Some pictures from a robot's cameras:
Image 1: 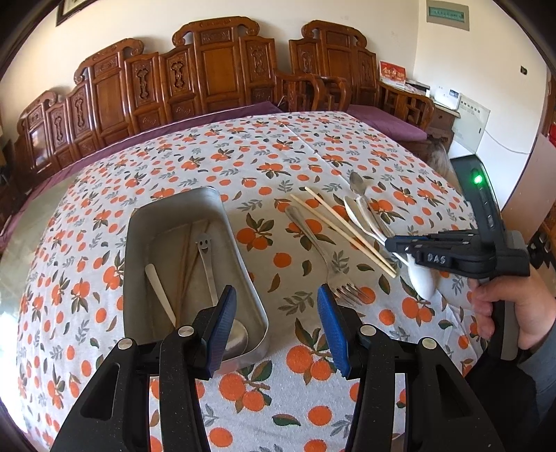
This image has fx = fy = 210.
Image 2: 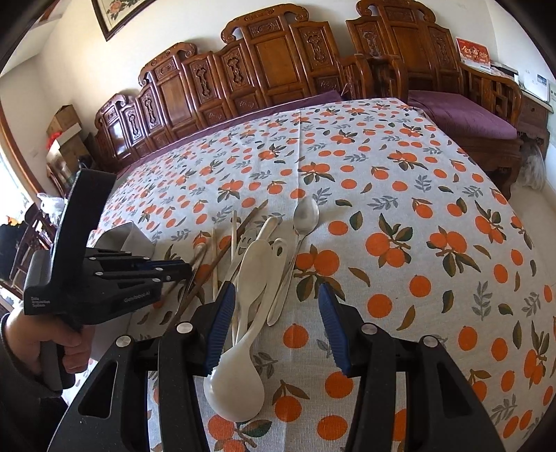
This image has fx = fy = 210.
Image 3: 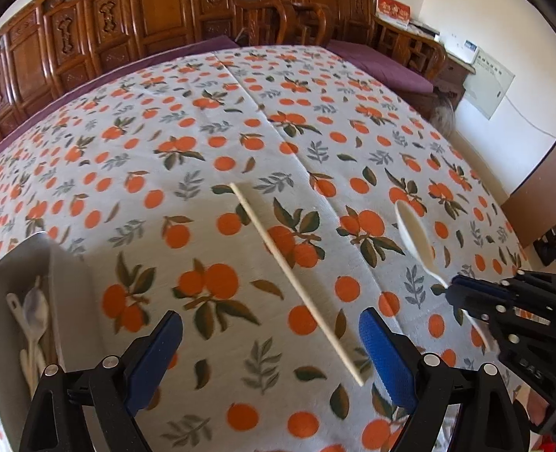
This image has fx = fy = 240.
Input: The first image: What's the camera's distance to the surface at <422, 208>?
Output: 32.2 centimetres
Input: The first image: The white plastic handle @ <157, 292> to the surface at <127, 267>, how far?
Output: 4.5 centimetres
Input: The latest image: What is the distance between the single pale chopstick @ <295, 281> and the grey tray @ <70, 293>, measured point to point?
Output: 16.6 centimetres
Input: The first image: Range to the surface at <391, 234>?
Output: 27.7 centimetres
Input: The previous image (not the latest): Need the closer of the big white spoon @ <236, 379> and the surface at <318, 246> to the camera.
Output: the big white spoon @ <236, 379>
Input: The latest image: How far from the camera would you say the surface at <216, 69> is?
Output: 36.5 centimetres
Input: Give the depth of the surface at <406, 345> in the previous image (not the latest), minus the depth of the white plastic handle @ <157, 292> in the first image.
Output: -14.1 centimetres
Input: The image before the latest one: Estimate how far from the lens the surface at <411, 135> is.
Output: 30.3 centimetres
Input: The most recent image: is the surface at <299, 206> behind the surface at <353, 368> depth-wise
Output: yes
